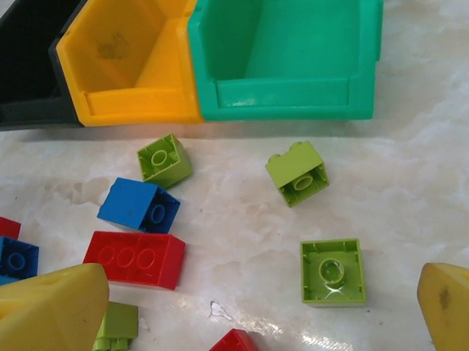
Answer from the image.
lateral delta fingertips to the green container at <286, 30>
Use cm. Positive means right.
+2.4
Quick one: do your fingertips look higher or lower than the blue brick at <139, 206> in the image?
lower
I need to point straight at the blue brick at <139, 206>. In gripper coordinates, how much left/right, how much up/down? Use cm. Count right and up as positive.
-8.2, -5.0
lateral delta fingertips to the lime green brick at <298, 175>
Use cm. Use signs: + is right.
+2.2
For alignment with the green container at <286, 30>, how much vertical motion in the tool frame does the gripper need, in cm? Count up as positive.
+5.0
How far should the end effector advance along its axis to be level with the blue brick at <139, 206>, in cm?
11.1
